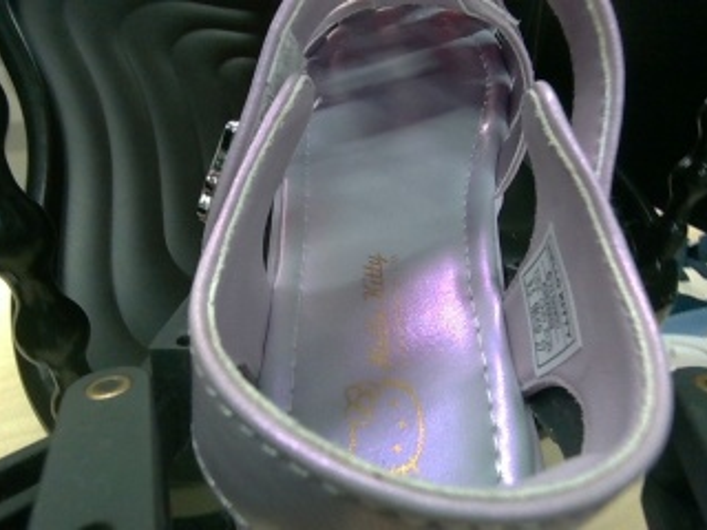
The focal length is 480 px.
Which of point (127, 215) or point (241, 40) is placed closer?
point (127, 215)

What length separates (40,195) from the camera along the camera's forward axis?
174mm

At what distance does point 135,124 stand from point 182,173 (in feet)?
0.117

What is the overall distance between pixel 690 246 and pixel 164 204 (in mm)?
328

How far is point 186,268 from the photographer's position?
0.593 feet

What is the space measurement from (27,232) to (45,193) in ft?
0.308

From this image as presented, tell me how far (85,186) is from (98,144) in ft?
0.079

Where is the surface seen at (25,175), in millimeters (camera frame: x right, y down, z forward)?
(-127, -35, 180)

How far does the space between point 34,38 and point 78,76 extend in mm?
30

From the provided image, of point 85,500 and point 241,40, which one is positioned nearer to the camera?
point 85,500

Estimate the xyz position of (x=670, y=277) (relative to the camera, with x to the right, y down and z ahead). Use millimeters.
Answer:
(143, 6, 219)

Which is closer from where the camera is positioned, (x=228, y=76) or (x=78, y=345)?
(x=78, y=345)

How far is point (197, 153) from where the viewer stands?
209 millimetres

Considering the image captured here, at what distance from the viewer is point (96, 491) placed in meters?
0.050

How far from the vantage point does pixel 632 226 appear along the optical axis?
24.3cm

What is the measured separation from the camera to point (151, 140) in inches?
8.21

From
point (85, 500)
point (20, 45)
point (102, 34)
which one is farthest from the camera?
point (102, 34)

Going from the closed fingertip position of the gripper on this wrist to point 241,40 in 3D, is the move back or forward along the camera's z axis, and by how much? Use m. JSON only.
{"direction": "forward", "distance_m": 0.139}

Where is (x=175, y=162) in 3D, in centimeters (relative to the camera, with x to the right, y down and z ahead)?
(-7.7, -4.4, 20.5)

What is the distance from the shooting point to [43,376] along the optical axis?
0.130 m

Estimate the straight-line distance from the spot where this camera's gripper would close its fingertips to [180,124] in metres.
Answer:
0.152

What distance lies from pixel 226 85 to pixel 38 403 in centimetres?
16.6

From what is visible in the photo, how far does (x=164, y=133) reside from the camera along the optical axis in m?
0.212

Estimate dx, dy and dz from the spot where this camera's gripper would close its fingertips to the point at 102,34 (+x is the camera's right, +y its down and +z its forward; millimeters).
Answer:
(-132, -123, 121)

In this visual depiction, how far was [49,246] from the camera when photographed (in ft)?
0.338

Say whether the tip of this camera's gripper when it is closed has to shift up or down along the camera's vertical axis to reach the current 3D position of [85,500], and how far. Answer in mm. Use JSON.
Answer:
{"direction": "down", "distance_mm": 17}

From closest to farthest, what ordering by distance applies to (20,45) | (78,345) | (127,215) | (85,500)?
(85,500), (78,345), (127,215), (20,45)
